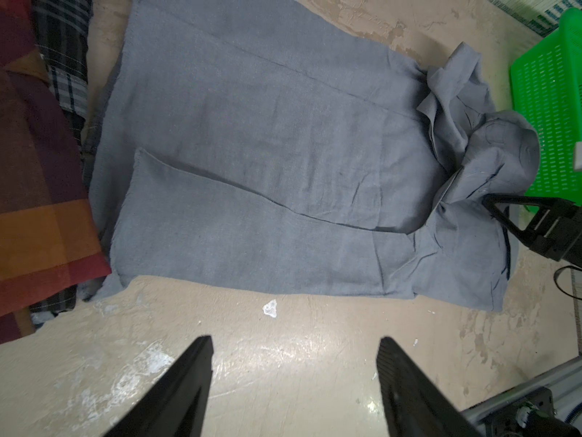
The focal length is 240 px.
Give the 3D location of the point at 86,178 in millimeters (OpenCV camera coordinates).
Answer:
(-171, -32, 206)

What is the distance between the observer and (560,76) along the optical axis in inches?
16.21

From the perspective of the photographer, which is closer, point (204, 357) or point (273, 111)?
point (204, 357)

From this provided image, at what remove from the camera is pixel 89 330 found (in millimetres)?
205

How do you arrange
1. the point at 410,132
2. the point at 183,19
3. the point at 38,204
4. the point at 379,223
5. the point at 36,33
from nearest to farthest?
1. the point at 38,204
2. the point at 36,33
3. the point at 183,19
4. the point at 379,223
5. the point at 410,132

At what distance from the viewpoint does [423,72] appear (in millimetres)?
373

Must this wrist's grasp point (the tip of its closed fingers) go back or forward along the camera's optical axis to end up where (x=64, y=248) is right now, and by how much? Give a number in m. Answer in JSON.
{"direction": "forward", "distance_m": 0.058}

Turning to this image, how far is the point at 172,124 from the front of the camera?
235 mm

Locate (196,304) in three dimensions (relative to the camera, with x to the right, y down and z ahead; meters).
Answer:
(-0.091, 0.077, 0.237)

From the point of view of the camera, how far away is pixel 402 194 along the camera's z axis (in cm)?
34.1

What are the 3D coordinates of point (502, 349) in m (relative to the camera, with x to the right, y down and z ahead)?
(0.372, 0.213, 0.429)

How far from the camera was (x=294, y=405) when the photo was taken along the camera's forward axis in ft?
0.89

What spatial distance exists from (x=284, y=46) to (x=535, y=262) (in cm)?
61.2

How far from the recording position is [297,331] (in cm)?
27.6

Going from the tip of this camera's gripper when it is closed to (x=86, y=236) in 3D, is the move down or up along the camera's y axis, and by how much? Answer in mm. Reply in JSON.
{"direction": "up", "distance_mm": 37}

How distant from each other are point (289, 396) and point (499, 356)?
39.5 cm

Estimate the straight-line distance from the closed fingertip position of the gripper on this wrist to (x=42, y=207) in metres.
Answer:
0.17

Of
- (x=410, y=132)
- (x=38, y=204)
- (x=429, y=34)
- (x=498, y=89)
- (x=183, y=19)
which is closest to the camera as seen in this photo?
(x=38, y=204)

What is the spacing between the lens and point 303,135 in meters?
0.29

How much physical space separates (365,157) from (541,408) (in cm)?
55.1

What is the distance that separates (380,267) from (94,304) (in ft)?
0.97

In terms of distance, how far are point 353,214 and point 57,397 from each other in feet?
1.03

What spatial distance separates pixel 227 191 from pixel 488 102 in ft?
1.59

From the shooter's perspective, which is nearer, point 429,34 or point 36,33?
point 36,33

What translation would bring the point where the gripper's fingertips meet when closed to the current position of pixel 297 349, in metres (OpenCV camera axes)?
(0.006, 0.087, 0.179)

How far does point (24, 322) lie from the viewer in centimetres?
15.8

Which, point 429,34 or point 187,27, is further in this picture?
point 429,34
